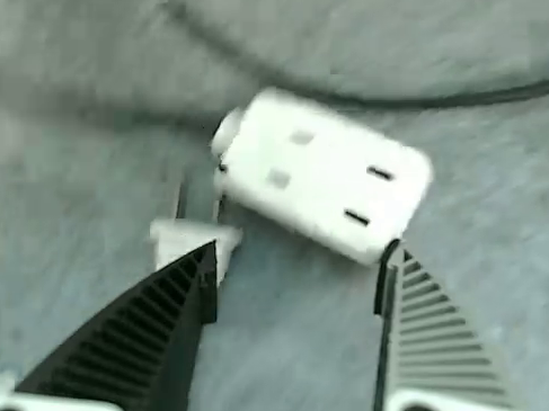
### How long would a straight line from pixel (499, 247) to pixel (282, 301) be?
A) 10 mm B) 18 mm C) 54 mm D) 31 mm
C

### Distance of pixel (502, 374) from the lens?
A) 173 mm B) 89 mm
B

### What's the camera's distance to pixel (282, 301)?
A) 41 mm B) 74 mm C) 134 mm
C

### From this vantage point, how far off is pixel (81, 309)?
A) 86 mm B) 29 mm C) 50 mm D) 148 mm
D

